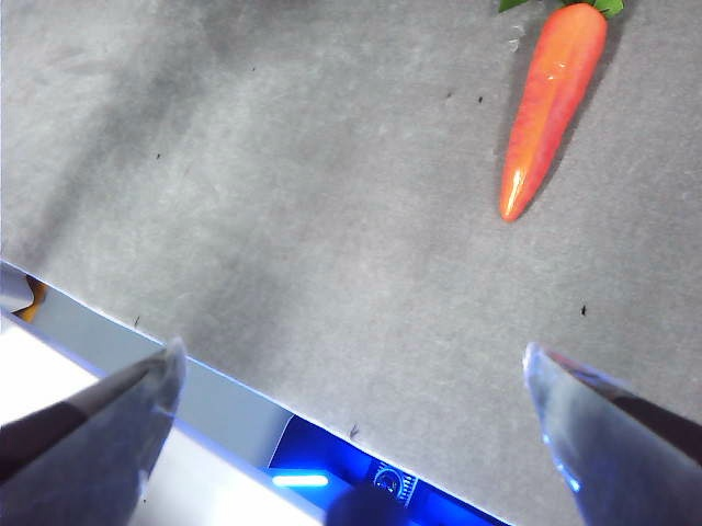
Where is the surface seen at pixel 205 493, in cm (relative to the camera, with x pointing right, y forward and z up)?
(-10.8, 34.9, -16.4)

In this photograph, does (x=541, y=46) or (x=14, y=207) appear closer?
(x=541, y=46)

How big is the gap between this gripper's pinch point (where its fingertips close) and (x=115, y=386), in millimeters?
59

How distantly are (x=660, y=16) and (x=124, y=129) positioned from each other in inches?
18.36

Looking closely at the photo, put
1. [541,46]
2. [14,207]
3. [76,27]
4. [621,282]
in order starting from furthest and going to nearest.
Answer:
[76,27] → [14,207] → [541,46] → [621,282]

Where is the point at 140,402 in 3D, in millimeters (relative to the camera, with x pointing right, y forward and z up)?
(-46, 104, -30)

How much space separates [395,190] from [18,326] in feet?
1.292

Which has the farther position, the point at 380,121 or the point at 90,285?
the point at 90,285

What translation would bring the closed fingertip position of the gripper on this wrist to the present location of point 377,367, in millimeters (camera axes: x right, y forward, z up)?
(12, 197, -45)

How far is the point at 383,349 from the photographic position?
13.10 inches

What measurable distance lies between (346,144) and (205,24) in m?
0.228

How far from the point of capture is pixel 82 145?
0.517m

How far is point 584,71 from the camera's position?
1.003 ft

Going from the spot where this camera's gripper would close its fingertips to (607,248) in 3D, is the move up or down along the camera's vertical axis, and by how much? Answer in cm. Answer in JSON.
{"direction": "up", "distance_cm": 3.4}

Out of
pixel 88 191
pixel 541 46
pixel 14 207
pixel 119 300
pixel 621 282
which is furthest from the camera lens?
pixel 14 207

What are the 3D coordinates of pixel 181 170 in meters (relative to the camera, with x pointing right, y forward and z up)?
(-0.162, 0.451, 0.083)

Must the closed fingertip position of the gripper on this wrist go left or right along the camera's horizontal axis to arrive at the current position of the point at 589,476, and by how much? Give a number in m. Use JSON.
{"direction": "right", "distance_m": 0.048}

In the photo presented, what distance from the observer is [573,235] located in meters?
0.305

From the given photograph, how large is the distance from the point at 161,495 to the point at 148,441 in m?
0.302

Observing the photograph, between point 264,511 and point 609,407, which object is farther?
point 264,511

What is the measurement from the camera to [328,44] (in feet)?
1.394

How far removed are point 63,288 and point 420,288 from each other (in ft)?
1.136

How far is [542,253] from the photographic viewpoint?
310 millimetres

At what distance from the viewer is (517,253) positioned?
12.43 inches

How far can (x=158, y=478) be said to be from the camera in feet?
1.205

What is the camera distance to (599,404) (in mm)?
100

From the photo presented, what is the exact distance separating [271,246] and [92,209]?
214 mm
